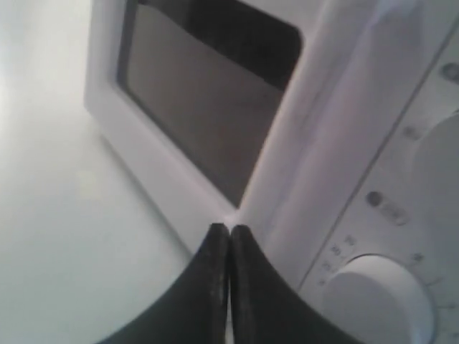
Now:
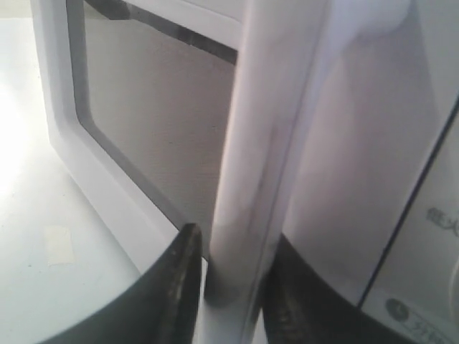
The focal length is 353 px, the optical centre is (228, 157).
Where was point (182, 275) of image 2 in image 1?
on the gripper
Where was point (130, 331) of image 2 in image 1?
on the gripper
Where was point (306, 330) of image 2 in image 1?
on the gripper
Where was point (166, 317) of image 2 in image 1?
on the gripper
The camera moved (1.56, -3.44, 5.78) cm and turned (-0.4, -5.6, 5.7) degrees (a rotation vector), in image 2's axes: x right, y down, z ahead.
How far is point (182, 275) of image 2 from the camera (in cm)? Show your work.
Same point in image 1: it moves with the camera, so can't triangulate
Depth by eye ≈ 8.3 cm
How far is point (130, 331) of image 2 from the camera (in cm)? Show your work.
Same point in image 1: it moves with the camera, so can't triangulate
Depth by eye ≈ 6.0 cm
